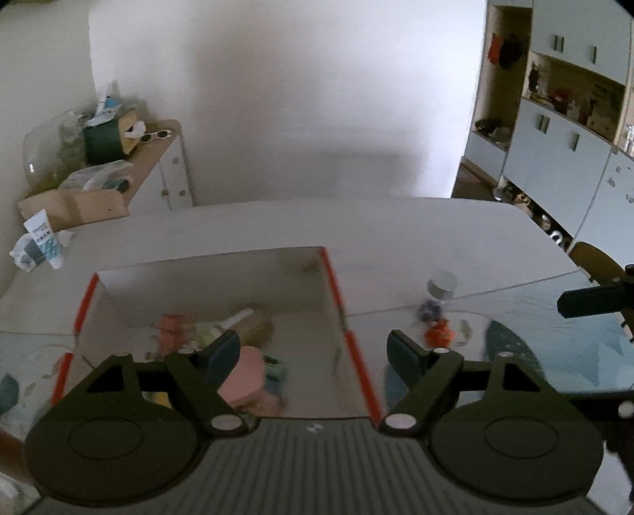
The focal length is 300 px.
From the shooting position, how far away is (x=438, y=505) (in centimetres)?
3.2

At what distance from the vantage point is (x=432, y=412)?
64 millimetres

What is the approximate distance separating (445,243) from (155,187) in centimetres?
75.9

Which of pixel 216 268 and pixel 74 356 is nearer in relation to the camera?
pixel 74 356

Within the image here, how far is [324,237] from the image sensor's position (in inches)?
20.14

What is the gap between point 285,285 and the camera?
0.35 metres

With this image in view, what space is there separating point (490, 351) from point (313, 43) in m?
1.10

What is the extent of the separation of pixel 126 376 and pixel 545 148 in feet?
8.72

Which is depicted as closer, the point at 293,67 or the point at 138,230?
the point at 138,230

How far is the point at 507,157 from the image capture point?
2143 millimetres

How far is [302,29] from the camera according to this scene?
2.725 feet

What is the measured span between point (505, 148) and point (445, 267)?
100.19 inches

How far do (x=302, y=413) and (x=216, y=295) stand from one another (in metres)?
0.17

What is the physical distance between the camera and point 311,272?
0.34 metres

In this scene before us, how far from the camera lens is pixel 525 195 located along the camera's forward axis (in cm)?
209.9

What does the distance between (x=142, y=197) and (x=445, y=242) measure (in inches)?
27.91

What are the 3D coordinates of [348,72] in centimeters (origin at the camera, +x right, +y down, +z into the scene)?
(13.0, -74.2, 97.2)

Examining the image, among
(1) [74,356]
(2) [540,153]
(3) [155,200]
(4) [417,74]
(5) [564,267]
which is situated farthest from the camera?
(2) [540,153]

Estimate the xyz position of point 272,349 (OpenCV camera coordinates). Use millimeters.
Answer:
(-50, 102, 343)

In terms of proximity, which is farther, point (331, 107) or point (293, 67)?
point (331, 107)

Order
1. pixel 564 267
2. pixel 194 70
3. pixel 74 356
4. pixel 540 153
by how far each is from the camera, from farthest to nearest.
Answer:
1. pixel 540 153
2. pixel 194 70
3. pixel 564 267
4. pixel 74 356

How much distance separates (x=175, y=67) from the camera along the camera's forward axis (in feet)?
2.72

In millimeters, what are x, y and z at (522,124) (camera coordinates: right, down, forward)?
(1766, -1188, 1856)
